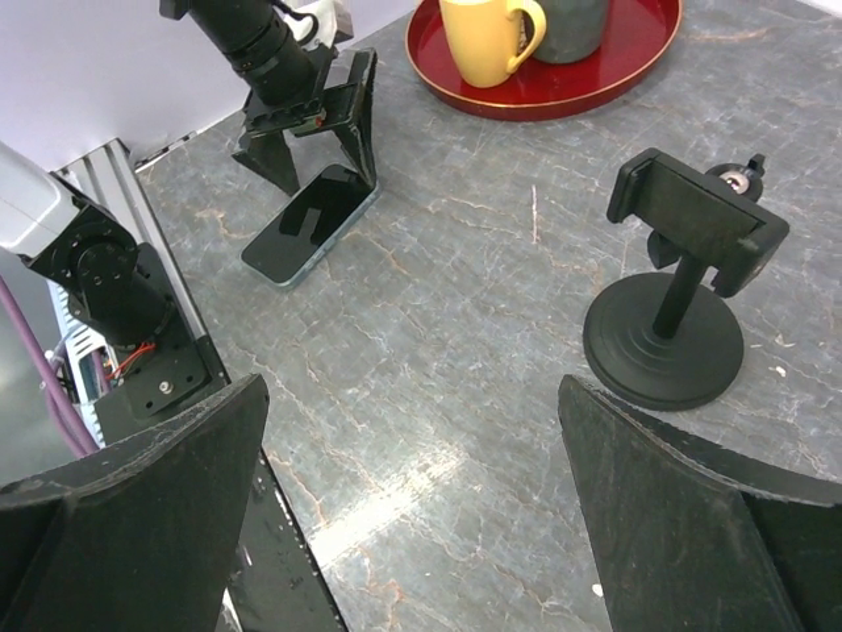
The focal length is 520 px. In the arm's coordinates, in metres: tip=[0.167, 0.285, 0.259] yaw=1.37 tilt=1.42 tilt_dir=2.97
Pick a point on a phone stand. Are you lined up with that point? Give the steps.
Phone stand: at (662, 335)
Going straight down, the gripper lands at: (481, 529)
Gap right in the picture: about 0.143 m
Gap up in the picture: about 0.122 m
Picture right, in the arm's axes = (cos(yaw), sin(yaw)) = (cos(1.37), sin(1.37)) = (0.199, 0.980)
Picture up, in the arm's axes = (-sin(yaw), cos(yaw)) = (-0.980, 0.199)
Move = gap right * picture right + gap up * picture up = 0.143 * (0.199, 0.980) + 0.122 * (-0.980, 0.199) = (-0.091, 0.164) m
Goal = tip + move = (0.167, 0.285) + (-0.091, 0.164) = (0.076, 0.449) m
Distance to move = sqrt((-0.091)^2 + 0.164^2) = 0.188 m
Lined up (within 0.02 m)? 0.188 >= 0.02, so no
